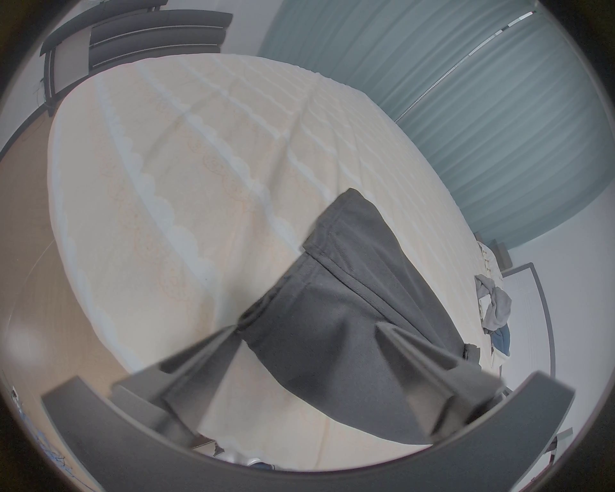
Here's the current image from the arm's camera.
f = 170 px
### how far away is the spot at pixel x=154, y=267 from the camera in this shot
around 0.077 m

### Does the spot at pixel x=428, y=290 sit beyond the 0.1 m mark from the camera?
yes

### Next: the spot at pixel x=257, y=270 or the spot at pixel x=450, y=233, which is closer to the camera?
the spot at pixel x=257, y=270

### Measure the spot at pixel x=428, y=290 to the spot at pixel x=154, y=267, straight line.
around 0.305 m

### Say which is more distant from the camera: the spot at pixel x=271, y=340 or the spot at pixel x=456, y=197.
the spot at pixel x=456, y=197

### Between the spot at pixel x=455, y=240 and the spot at pixel x=257, y=270, how far is it?
around 0.654 m

### How far is the spot at pixel x=455, y=240 from me, looking through this camera?
around 0.457 m

### How far apart, point to point, are the spot at pixel x=271, y=340 and the spot at pixel x=450, y=233?
around 0.628 m

